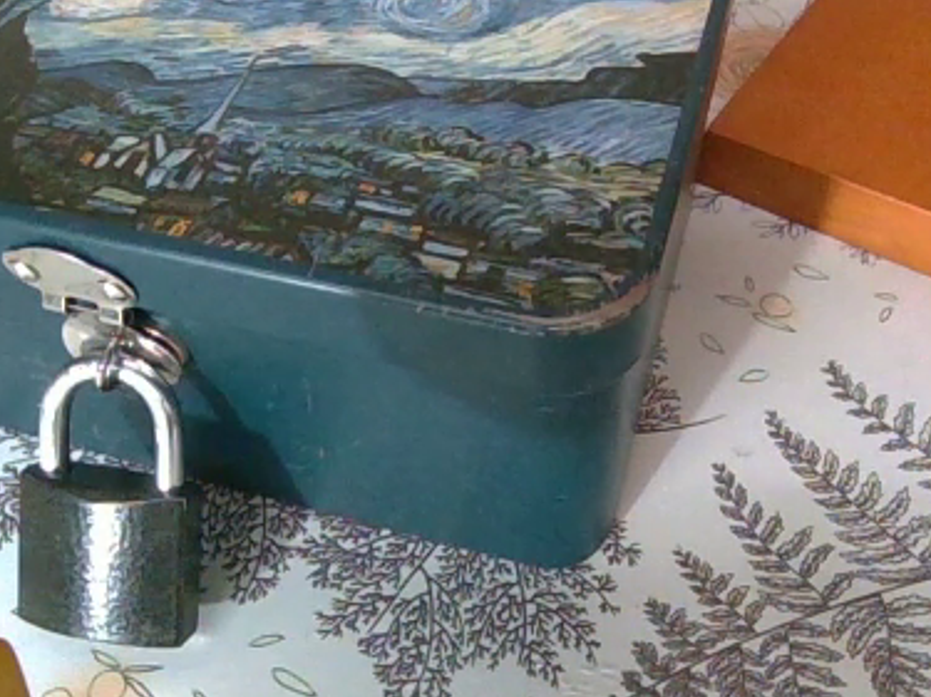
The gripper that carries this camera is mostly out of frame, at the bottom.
### How far is the blue tin at <294, 18> from the end effector fingertips (m)? Return JSON.
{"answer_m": 0.125}

